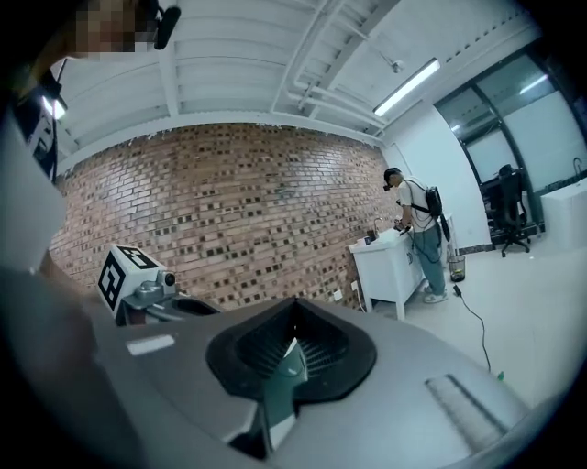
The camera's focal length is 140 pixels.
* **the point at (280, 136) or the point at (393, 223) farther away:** The point at (393, 223).
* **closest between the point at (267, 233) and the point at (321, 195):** The point at (267, 233).
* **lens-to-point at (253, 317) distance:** 7.0 centimeters.
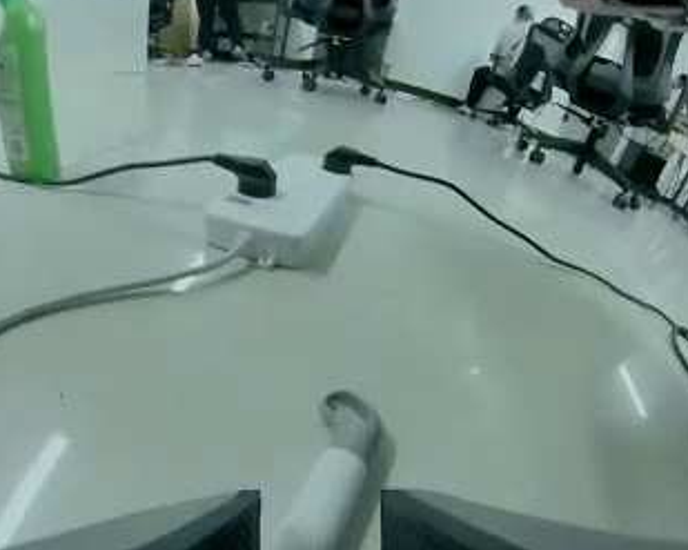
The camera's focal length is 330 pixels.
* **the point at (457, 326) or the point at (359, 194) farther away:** The point at (359, 194).
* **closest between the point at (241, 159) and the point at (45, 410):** The point at (45, 410).
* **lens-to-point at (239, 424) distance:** 15.4 centimeters.
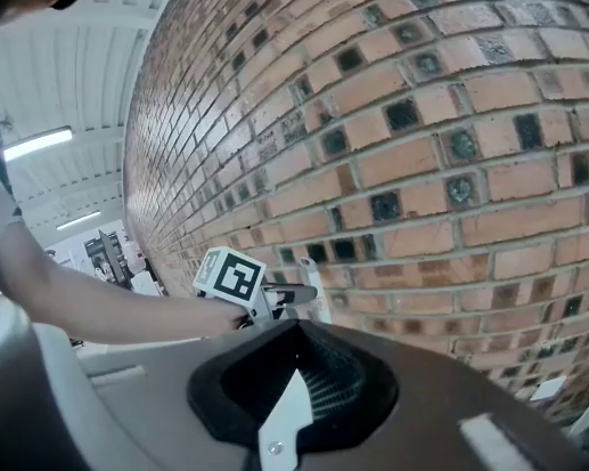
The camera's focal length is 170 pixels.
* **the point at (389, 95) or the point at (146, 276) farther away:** The point at (146, 276).
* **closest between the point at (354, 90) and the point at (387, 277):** The point at (354, 90).
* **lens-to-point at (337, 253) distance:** 32.2 centimeters.
